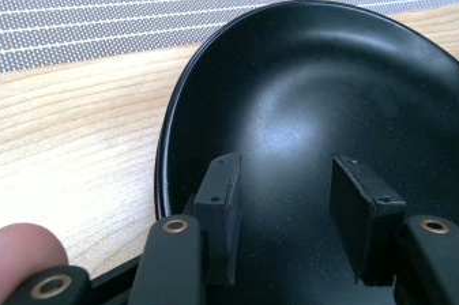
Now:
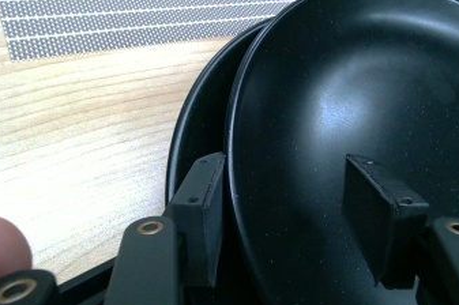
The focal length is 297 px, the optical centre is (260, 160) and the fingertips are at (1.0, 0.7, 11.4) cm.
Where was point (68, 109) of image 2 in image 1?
[57, 118]
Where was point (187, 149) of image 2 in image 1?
[173, 153]
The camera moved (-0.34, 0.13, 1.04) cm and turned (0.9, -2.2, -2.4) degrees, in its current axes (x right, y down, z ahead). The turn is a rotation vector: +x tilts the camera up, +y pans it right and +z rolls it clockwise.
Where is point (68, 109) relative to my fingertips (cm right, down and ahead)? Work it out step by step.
In image 1: (57, 118)
Lens distortion: small
Corrected for the turn = (57, 118) rotated by (-0.9, 2.2, 2.4) degrees = (76, 116)
Parallax in x = 76 - 68 = 8 px, too small to triangulate
Depth ≈ 13.5 cm
Right of the camera = (x - centre x) × depth / focal length = (68 - 260) × 13.5 / 297 = -8.7 cm
Down from the camera = (y - centre y) × depth / focal length = (109 - 160) × 13.5 / 297 = -2.3 cm
From the fingertips = (right, down, depth) - fingertips = (-8.7, -2.3, 13.5) - (1.0, 0.7, 11.4) = (-9.7, -3.0, 2.1) cm
Would the fingertips close on that exact spot? no
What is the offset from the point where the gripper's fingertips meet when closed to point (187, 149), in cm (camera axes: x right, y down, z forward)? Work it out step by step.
In image 1: (173, 153)
Lens distortion: small
Corrected for the turn = (173, 153) rotated by (-0.9, 2.2, 2.4) degrees = (186, 154)
Parallax in y = 154 - 149 = 5 px, too small to triangulate
Depth ≈ 9.7 cm
Right of the camera = (x - centre x) × depth / focal length = (187 - 260) × 9.7 / 297 = -2.4 cm
Down from the camera = (y - centre y) × depth / focal length = (149 - 160) × 9.7 / 297 = -0.4 cm
From the fingertips = (right, down, depth) - fingertips = (-2.4, -0.4, 9.7) - (1.0, 0.7, 11.4) = (-3.4, -1.1, -1.7) cm
Would the fingertips close on that exact spot? maybe
